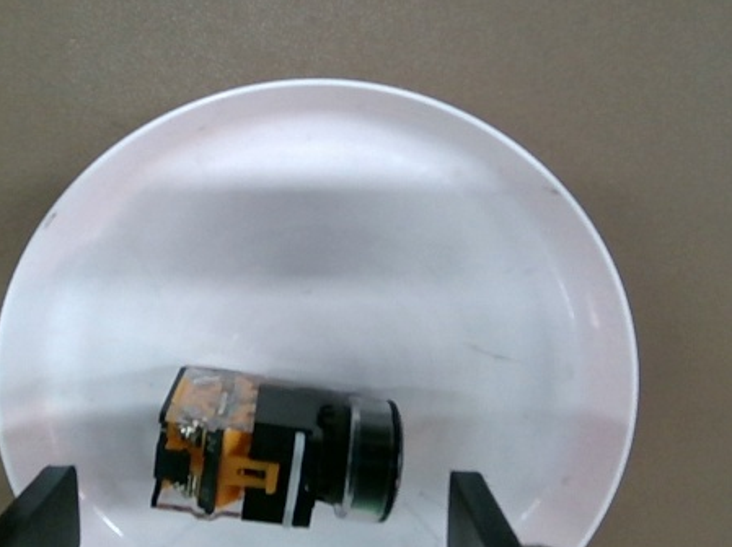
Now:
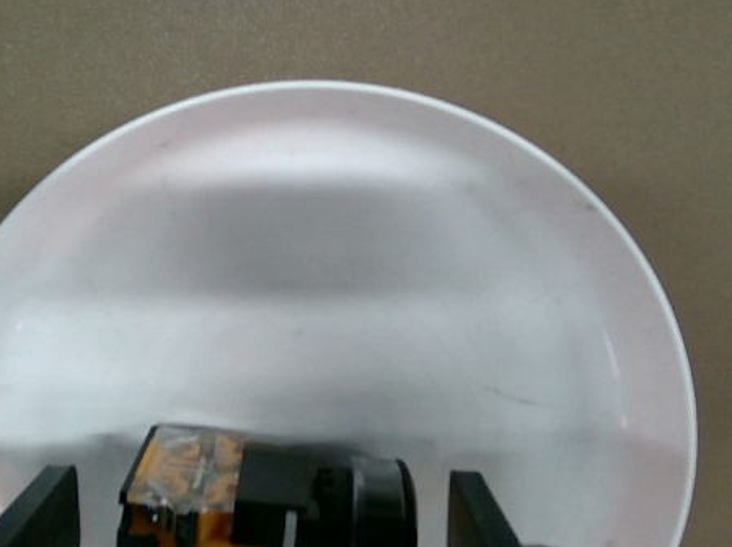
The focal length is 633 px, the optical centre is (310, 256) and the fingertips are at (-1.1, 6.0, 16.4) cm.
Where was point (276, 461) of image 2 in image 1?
[286, 397]
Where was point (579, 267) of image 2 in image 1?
[546, 244]
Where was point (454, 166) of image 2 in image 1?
[445, 156]
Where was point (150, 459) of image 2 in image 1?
[182, 391]
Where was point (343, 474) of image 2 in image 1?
[342, 409]
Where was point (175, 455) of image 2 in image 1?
[202, 389]
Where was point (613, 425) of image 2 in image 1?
[571, 380]
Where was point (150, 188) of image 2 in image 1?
[188, 165]
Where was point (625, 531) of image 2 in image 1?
[577, 471]
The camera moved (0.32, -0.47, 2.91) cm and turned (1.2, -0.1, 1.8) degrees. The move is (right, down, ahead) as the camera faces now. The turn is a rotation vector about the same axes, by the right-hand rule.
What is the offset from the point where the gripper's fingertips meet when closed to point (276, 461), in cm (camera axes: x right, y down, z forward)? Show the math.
In image 1: (286, 397)
Lens distortion: small
Without the rotation = (286, 397) rotated by (-1.2, 0.1, -1.8) degrees = (292, 412)
Disparity in y = 412 - 461 = -49 px
Pixels from centre = 412 - 256 = 156 px
Depth = (focal length × move down - pixels from centre × move ahead) / disparity = (633 × (-0.47) - 156 × 2.91) / (-49) = (-297.51 - 453.96) / (-49) = -751.47 / (-49) = 15.3 cm
Right of the camera = (x - centre x) × depth / focal length = (276 - 310) × 15.3 / 633 = -0.8 cm
Down from the camera = (y - centre y) × depth / focal length = (461 - 256) × 15.3 / 633 = 5.0 cm
From the fingertips = (right, down, depth) - fingertips = (-0.8, 5.0, 15.3) - (-1.1, 6.0, 16.4) = (0.3, -1.0, -1.1) cm
Between the fingers? maybe
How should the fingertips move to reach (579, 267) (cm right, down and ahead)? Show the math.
In image 1: (546, 244)
Lens distortion: small
Without the rotation = (546, 244) rotated by (-1.2, 0.1, -1.8) degrees = (547, 250)
Disparity in x = 547 - 579 = -32 px
Pixels from centre = 547 - 310 = 237 px
Depth = (focal length × move right - pixels from centre × move ahead) / disparity = (633 × 0.32 - 237 × 2.91) / (-32) = (202.56 - 689.67) / (-32) = -487.11 / (-32) = 15.2 cm
Right of the camera = (x - centre x) × depth / focal length = (579 - 310) × 15.2 / 633 = 6.5 cm
Down from the camera = (y - centre y) × depth / focal length = (267 - 256) × 15.2 / 633 = 0.3 cm
From the fingertips = (right, down, depth) - fingertips = (6.5, 0.3, 15.2) - (-1.1, 6.0, 16.4) = (7.6, -5.7, -1.2) cm
Between the fingers? no
